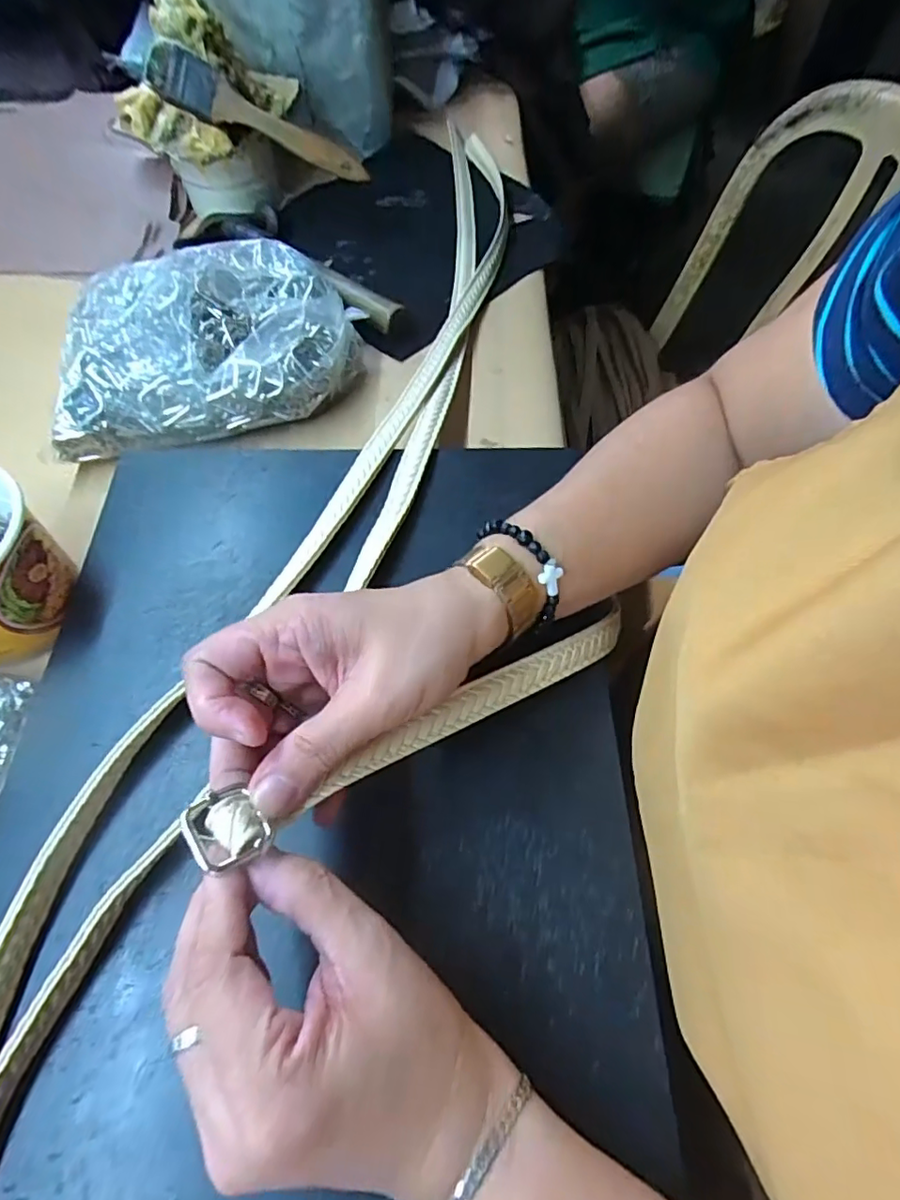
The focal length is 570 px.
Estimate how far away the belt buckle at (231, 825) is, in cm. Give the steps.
Edge pixels: (189, 849), (258, 810)
Physical size ≈ 2.8 cm
Apparent size = sqrt((258 - 189)^2 + (849 - 810)^2) = 79 px
Depth = focal length * physical size / apparent size = 570 * 2.8 / 79 = 20.2 cm
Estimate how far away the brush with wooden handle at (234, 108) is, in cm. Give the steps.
Edge pixels: (150, 51), (364, 182)
Physical size ≈ 20.8 cm
Apparent size = sqrt((364 - 150)^2 + (182 - 51)^2) = 251 px
Depth = focal length * physical size / apparent size = 570 * 20.8 / 251 = 47.2 cm
